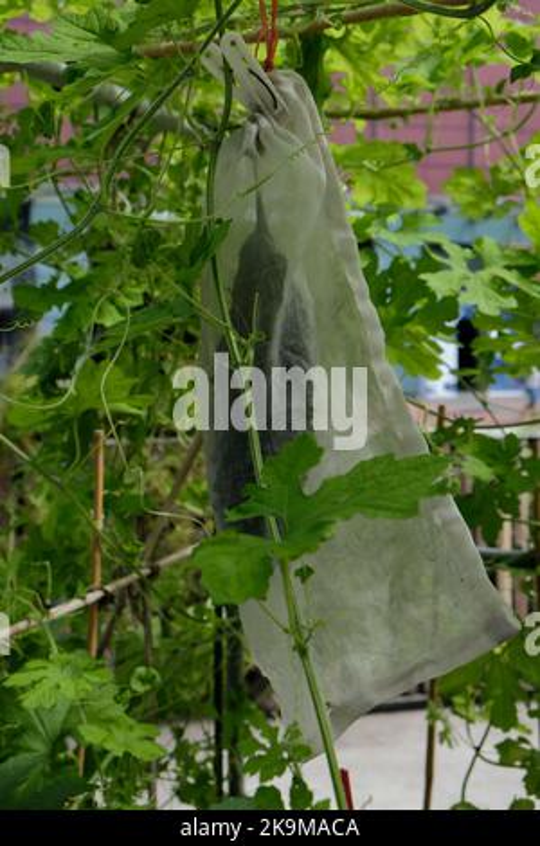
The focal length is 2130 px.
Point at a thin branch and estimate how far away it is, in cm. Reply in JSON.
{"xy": [99, 593], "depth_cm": 155.3}
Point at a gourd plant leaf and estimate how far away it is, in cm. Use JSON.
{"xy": [308, 512], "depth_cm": 103.0}
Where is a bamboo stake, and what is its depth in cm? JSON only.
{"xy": [431, 701], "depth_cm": 184.4}
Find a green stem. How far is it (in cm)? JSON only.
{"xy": [258, 476], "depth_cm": 112.4}
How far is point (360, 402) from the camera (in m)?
1.221
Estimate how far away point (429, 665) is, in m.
1.228
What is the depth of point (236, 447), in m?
1.279
